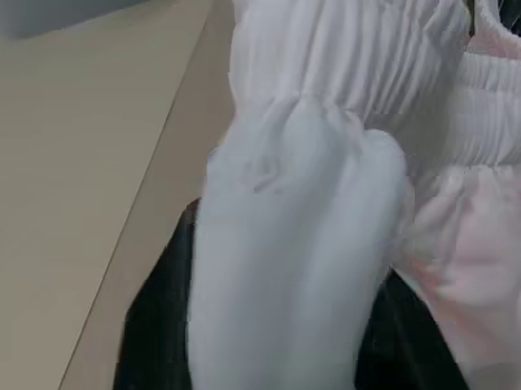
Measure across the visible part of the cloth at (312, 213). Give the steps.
Real size ≈ 2.4 cm
Opposite edges: (203, 198), (399, 226)
Size in the image = √((399 − 203)² + (226 − 198)²) = 198 px
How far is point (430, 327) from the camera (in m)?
0.066
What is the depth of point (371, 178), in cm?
6.3
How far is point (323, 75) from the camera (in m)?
0.073
